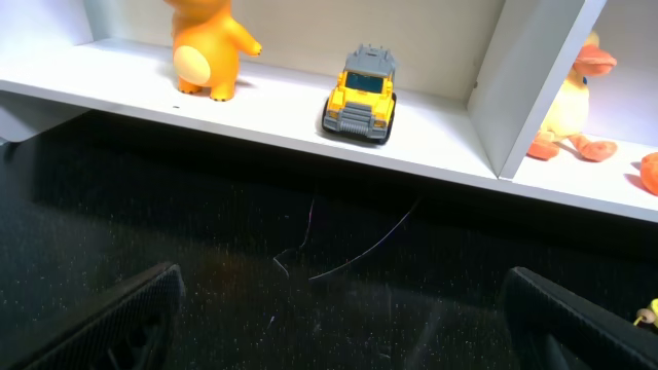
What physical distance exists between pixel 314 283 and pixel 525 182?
0.665 feet

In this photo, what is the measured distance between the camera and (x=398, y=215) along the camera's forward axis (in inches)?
15.04

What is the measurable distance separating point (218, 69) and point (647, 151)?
1.564ft

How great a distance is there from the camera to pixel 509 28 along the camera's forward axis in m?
0.331

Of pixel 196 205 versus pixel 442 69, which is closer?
pixel 196 205

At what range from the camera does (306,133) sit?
0.308 metres

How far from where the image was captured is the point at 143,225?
321mm

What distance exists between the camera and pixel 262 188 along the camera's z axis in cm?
39.4

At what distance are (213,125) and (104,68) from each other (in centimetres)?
19.1

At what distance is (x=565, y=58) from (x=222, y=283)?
0.310m

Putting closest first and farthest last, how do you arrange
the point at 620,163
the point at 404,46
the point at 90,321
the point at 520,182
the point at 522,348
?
1. the point at 90,321
2. the point at 522,348
3. the point at 520,182
4. the point at 620,163
5. the point at 404,46

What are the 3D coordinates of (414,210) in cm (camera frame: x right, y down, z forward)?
(11.0, 2.9, 39.3)

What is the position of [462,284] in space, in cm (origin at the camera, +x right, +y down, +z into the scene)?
(13.1, 9.1, 30.8)

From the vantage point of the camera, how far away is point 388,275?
306mm

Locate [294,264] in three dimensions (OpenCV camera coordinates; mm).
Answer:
(-25, 72, 304)

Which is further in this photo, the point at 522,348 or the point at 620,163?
the point at 620,163

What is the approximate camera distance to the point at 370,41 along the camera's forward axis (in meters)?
0.420

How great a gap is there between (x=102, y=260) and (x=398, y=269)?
0.262m

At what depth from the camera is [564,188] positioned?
28.5 cm

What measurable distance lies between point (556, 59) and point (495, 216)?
0.215m

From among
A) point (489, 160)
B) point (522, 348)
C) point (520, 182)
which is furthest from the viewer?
point (489, 160)

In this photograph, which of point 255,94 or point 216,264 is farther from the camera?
point 255,94

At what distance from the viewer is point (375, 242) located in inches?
13.45
